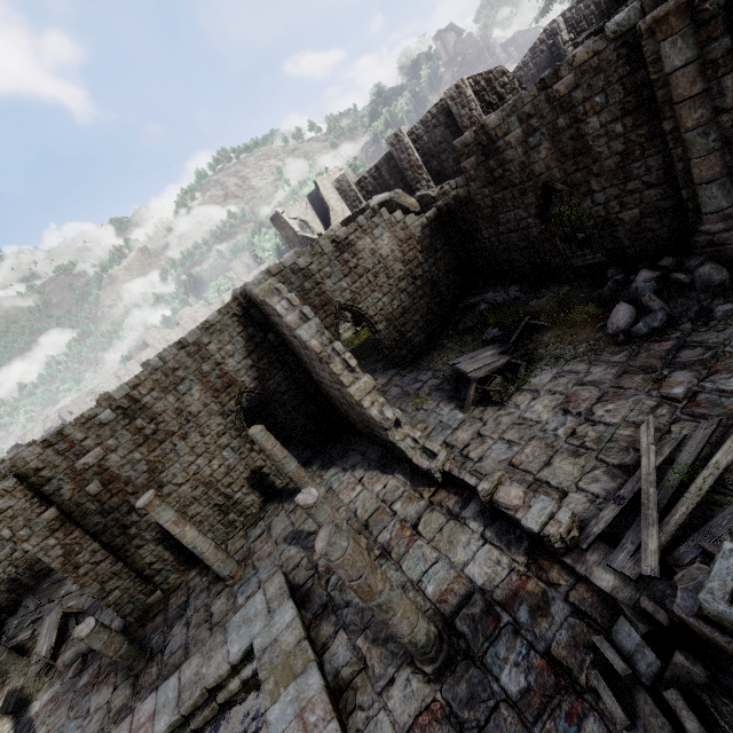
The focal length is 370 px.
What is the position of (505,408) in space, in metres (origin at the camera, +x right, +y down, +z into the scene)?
(4.11, 1.23, 10.82)

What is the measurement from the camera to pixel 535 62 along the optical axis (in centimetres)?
2567

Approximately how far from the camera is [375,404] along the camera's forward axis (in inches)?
416

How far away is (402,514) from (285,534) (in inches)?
182

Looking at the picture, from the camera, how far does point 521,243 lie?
14.8 m

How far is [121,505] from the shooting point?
41.9ft

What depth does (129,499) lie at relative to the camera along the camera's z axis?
12.9 meters

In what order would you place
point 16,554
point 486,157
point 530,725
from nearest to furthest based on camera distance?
point 530,725, point 486,157, point 16,554

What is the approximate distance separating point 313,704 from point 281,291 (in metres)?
9.33

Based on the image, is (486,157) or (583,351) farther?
(486,157)

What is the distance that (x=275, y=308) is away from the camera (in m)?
10.5

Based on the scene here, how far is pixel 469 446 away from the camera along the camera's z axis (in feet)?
34.2

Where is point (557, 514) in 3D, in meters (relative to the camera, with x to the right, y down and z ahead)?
(3.39, 2.64, 6.52)

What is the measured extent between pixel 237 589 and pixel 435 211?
16641mm

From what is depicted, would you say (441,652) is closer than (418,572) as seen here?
Yes

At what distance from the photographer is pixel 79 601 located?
17.5 m

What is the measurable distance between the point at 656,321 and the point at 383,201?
47.5 feet

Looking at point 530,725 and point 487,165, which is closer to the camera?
point 530,725

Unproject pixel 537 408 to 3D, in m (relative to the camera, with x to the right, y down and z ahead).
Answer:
(4.69, 1.15, 10.04)

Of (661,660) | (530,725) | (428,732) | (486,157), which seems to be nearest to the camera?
(661,660)

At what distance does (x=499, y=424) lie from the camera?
34.1 ft

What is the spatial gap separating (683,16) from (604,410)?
8.26 metres

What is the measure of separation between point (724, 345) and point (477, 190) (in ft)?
32.7
